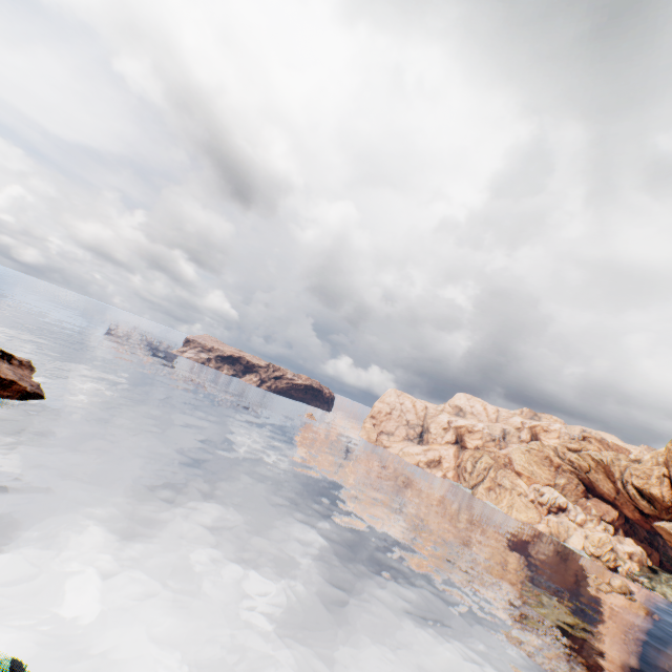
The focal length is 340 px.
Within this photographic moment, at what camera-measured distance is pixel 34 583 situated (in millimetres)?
24719

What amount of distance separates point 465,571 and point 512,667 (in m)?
20.2

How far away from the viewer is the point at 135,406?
72.7m

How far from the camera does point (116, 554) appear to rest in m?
30.4

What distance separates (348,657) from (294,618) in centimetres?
558

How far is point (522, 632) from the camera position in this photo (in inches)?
1766

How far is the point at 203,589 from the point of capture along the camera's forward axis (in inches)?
1198

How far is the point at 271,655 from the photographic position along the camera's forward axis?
87.2ft

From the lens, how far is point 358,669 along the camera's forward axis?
28625 millimetres

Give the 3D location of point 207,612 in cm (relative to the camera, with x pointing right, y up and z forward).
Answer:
(-1078, -2318, 2816)

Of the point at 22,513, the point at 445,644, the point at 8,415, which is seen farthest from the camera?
the point at 8,415

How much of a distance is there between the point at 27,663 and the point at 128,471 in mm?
27283

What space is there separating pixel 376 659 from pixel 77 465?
39.9 m

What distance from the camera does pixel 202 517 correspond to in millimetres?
41688

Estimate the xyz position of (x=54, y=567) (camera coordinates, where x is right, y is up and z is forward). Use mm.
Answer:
(-22353, -18357, 26641)

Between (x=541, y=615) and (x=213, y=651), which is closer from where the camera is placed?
(x=213, y=651)

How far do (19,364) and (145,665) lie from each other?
220 feet

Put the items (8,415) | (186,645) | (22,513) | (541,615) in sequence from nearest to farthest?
(186,645), (22,513), (8,415), (541,615)

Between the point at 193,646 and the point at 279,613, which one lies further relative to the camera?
the point at 279,613

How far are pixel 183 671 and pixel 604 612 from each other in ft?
259

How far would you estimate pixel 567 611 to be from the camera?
5725cm

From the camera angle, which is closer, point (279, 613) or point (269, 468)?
point (279, 613)

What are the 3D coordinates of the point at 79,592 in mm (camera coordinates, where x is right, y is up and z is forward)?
(-19400, -19400, 25391)
